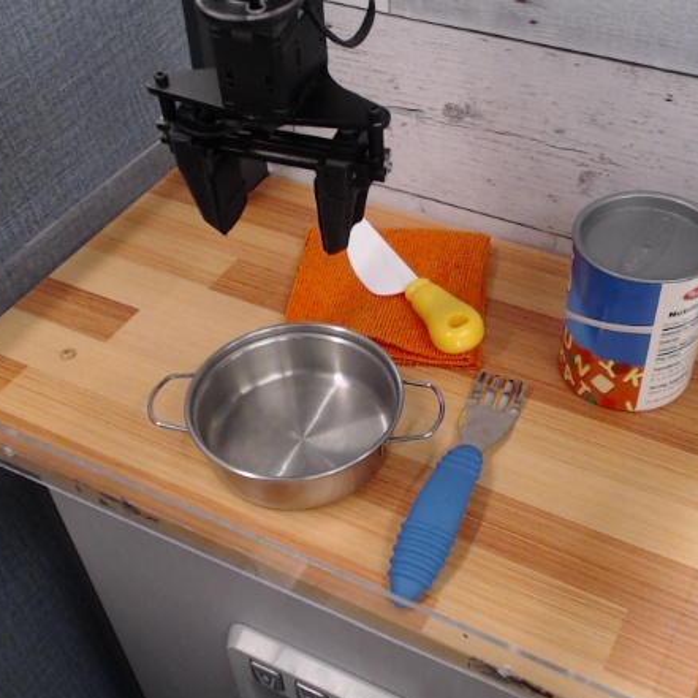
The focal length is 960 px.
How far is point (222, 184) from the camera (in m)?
0.417
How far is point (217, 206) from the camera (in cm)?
41.6
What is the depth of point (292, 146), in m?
0.389
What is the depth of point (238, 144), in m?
0.396
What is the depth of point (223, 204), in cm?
42.2
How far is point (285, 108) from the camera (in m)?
0.369
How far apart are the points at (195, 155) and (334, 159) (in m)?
0.061
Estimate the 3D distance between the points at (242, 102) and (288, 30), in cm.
3.4
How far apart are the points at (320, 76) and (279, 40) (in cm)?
4.3
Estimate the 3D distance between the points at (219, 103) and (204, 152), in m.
0.024
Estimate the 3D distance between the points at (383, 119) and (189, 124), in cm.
8.4
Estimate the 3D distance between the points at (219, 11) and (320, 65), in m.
0.064
